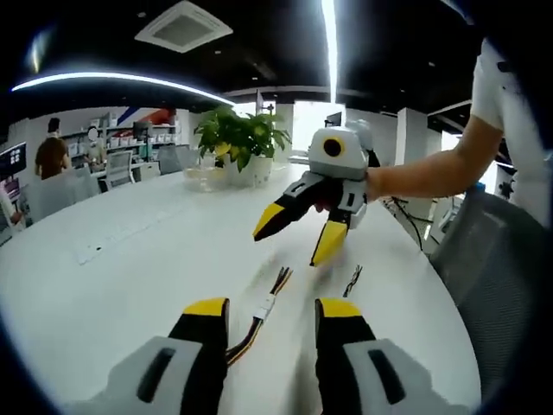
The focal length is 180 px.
**Question:** Between the spot at (264,306) and the potted plant at (242,138), how far is it? Reply in plain English.
**Answer:** About 570 millimeters apart.

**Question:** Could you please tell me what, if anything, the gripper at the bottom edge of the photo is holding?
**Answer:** It does not appear to be holding anything, as its jaws are open.

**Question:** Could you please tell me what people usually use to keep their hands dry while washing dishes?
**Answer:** Rubber gloves

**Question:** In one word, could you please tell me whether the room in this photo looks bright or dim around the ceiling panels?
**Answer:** Dim

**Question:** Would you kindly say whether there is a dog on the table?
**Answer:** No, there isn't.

